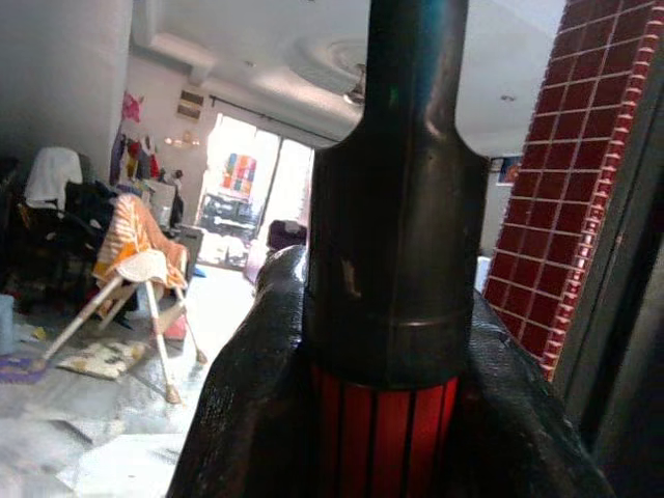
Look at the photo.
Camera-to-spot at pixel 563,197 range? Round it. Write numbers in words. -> Sixty-eight centimetres
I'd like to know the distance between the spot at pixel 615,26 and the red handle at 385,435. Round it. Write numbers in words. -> Eighty-five centimetres
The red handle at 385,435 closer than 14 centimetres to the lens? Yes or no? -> Yes
